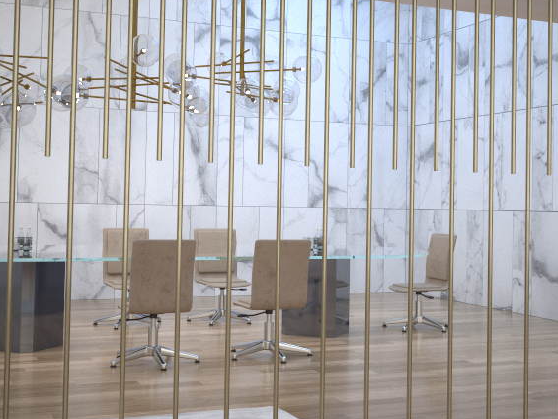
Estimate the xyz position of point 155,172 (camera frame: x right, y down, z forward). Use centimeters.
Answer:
(-165, -50, 1179)

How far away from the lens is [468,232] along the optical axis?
11.7 m

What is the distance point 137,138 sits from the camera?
11.7m

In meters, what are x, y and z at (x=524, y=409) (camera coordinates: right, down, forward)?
(1.31, 1.06, 4.67)

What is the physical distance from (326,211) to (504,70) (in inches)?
294

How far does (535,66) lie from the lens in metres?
10.4

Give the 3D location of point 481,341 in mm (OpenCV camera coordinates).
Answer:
(1947, 1265, 8412)

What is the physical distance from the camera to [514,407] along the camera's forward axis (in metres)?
5.65

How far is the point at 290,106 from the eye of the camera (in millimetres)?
7921

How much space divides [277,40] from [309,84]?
27.7 feet

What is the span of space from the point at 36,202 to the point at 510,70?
6.21 meters

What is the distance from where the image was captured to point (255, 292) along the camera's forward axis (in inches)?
282

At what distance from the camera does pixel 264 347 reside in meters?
7.43

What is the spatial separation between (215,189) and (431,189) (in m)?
3.10

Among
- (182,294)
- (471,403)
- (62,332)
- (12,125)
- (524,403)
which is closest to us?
(12,125)

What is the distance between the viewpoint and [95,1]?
451 inches

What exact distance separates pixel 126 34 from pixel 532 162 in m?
5.50

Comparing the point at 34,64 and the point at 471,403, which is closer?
the point at 471,403

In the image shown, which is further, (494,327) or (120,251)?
(494,327)

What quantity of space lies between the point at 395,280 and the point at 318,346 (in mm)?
5359

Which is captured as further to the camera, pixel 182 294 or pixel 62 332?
pixel 62 332

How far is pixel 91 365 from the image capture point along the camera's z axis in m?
6.95

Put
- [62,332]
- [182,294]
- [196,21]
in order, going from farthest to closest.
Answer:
[196,21] > [62,332] > [182,294]
